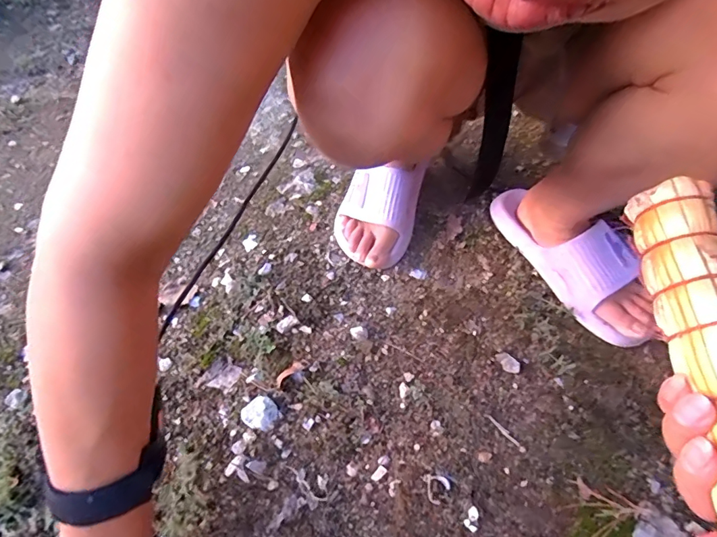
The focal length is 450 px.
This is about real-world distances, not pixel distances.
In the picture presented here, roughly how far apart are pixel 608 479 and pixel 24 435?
0.636 metres

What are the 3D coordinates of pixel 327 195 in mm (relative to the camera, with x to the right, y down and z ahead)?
(-49, -116, 715)

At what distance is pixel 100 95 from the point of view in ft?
0.698

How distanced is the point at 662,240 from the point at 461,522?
335 mm

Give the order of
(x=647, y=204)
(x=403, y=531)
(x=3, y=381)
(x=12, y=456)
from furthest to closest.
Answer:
(x=3, y=381)
(x=12, y=456)
(x=403, y=531)
(x=647, y=204)

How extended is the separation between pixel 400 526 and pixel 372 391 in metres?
0.137

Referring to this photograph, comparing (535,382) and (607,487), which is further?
(535,382)

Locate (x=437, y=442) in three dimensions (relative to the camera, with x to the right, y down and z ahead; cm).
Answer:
(8.4, 18.6, 48.2)

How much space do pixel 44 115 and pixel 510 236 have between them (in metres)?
0.997

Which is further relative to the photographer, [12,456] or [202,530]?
[12,456]

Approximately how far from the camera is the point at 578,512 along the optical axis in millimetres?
431

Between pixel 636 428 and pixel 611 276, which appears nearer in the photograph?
pixel 636 428

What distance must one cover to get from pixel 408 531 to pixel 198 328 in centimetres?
34.6

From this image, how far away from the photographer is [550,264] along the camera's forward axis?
568 mm

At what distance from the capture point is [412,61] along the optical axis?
0.237 meters

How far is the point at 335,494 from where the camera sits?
1.534ft

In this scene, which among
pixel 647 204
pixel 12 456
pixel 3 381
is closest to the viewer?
pixel 647 204

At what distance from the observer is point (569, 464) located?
458 millimetres

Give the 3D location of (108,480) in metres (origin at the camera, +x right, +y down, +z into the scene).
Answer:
(-0.156, 0.132, 0.280)

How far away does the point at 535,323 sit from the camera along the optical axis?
0.554m

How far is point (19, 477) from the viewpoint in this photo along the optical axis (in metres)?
0.487

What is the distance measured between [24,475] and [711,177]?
2.249 feet

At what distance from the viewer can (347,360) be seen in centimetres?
54.2
